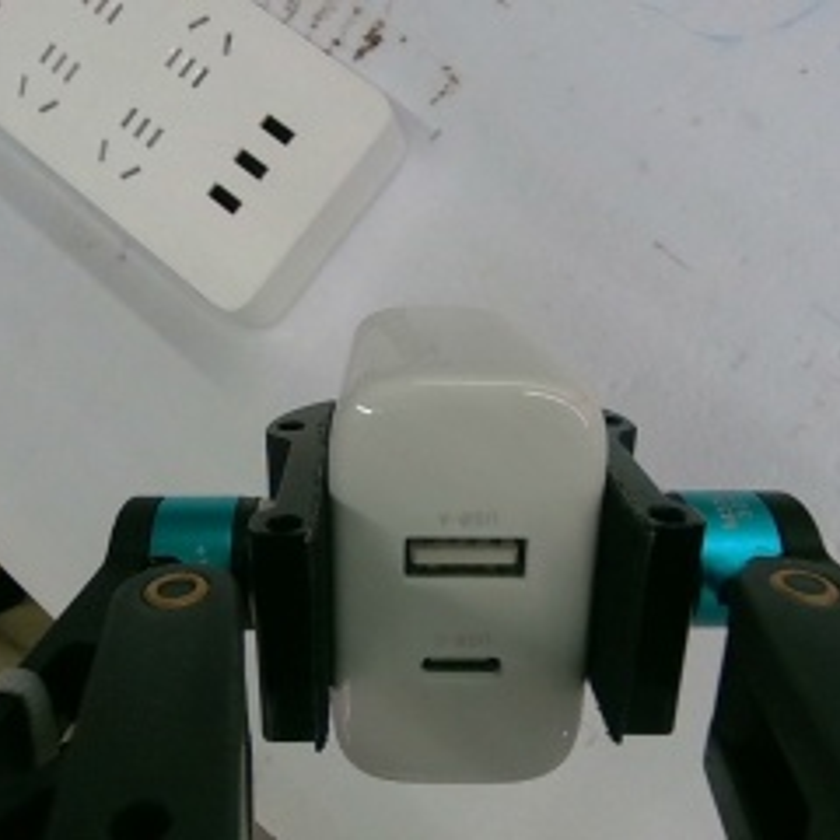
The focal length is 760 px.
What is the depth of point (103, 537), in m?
0.28
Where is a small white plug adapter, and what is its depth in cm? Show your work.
Pixel: (470, 432)
Edges: (334, 546), (593, 546)
Apparent size = 593 − 334 = 259 px
True size ≈ 2.9 cm
Distance from the camera = focal length × true size / apparent size = 760 × 2.9 / 259 = 8.5 cm
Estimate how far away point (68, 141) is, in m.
0.26
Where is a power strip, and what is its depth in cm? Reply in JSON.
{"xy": [190, 113], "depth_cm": 25.3}
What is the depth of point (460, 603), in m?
0.09
